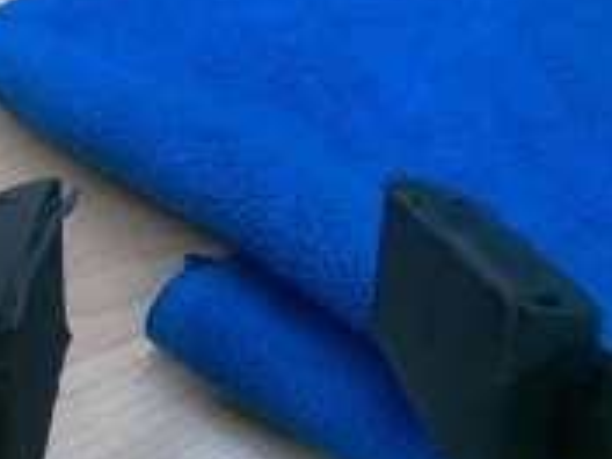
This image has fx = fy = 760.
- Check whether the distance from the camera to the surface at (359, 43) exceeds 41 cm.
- no
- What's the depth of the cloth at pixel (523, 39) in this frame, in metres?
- 0.208 m
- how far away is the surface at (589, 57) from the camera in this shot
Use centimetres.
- 20.7 cm
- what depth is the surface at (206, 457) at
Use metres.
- 0.146 m
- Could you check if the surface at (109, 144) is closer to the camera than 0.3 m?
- yes
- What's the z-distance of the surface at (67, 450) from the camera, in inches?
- 5.6 in
